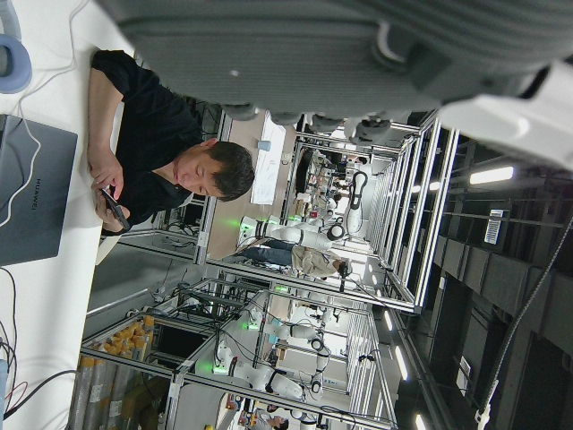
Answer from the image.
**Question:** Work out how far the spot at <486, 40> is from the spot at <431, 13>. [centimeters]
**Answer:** 1.2

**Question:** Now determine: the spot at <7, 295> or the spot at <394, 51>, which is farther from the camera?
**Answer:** spot at <7, 295>

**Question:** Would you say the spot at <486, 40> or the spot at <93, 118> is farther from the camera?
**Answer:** spot at <93, 118>

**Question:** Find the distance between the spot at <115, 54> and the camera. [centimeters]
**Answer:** 98.1

